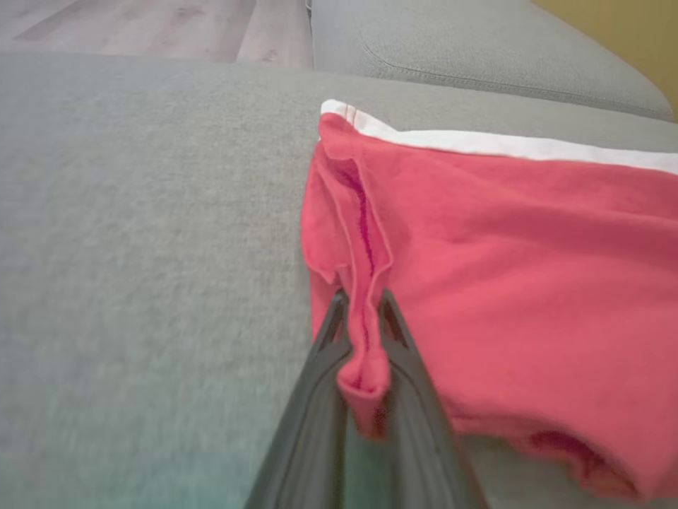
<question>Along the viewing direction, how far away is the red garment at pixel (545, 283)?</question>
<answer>12.1 centimetres</answer>
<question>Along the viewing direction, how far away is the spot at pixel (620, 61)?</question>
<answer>59.4 centimetres</answer>
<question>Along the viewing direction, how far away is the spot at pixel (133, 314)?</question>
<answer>10.9 centimetres</answer>
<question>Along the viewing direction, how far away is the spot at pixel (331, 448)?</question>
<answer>5.9 centimetres</answer>
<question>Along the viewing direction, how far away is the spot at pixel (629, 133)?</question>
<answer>26.8 centimetres</answer>
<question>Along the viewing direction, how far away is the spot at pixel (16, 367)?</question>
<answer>9.6 centimetres</answer>
